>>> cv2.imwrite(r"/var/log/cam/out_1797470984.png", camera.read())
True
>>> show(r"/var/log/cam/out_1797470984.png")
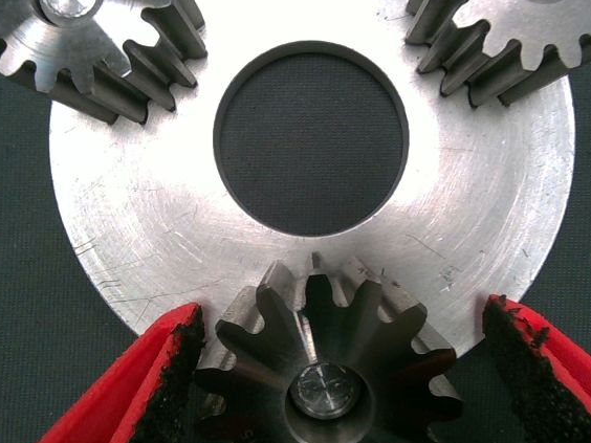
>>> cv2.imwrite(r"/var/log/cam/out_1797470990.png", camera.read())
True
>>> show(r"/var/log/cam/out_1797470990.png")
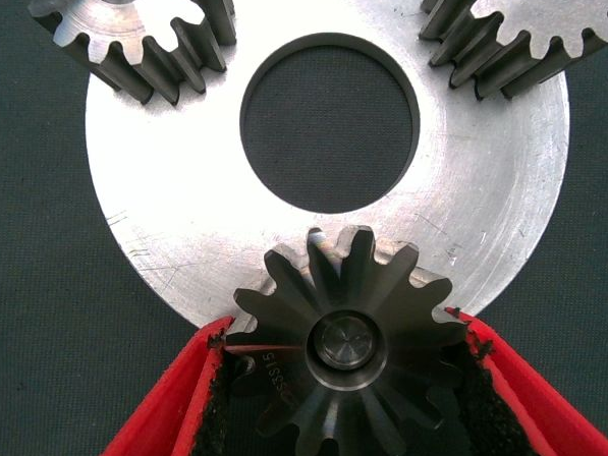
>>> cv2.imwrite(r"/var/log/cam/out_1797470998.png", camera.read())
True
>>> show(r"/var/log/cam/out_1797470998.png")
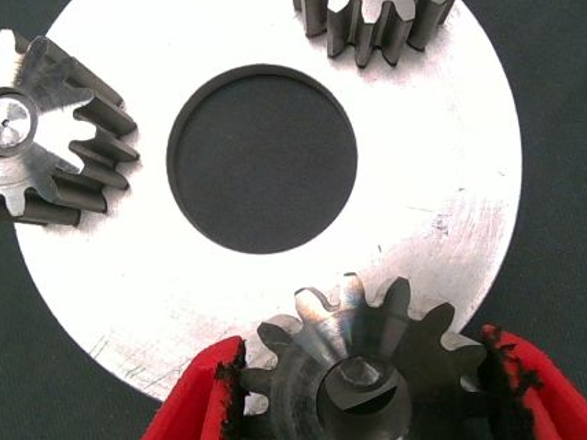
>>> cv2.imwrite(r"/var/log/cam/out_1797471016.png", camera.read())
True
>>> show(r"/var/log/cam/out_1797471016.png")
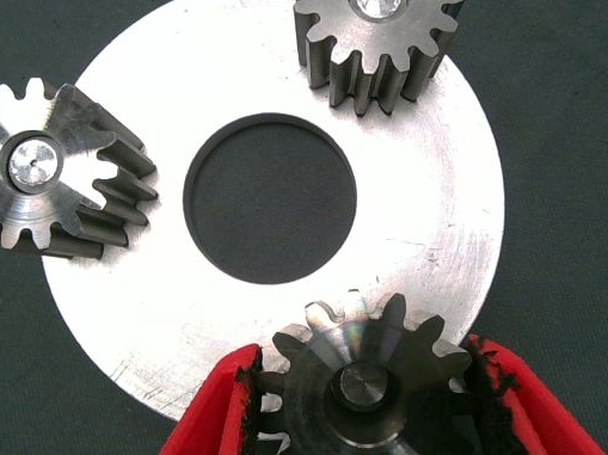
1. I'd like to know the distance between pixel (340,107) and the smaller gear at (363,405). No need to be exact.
approximately 9 cm
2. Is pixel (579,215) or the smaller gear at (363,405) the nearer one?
the smaller gear at (363,405)
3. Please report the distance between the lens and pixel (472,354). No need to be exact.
approximately 9 cm
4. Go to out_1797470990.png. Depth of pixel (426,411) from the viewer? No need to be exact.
approximately 8 cm
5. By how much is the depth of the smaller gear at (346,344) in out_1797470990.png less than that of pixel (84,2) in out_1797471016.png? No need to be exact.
8 cm
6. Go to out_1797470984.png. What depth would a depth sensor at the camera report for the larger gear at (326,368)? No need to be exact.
approximately 8 cm
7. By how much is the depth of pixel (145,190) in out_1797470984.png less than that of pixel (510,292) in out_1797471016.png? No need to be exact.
3 cm
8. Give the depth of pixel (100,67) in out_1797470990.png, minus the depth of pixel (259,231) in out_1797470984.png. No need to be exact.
-2 cm
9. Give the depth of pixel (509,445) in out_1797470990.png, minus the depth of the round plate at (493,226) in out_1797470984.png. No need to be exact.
-4 cm
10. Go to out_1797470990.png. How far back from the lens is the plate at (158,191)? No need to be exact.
approximately 11 cm
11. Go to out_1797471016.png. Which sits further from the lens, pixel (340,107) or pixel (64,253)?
pixel (340,107)
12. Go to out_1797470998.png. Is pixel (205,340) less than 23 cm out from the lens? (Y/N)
Y
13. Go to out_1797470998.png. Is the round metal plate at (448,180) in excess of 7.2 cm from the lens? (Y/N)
Y
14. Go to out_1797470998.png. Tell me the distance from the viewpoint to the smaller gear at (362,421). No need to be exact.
approximately 9 cm
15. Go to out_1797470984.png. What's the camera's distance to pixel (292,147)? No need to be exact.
approximately 11 cm
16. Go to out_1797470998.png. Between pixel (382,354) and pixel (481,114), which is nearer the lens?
pixel (382,354)
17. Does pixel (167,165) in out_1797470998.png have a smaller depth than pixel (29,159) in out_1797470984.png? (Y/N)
N
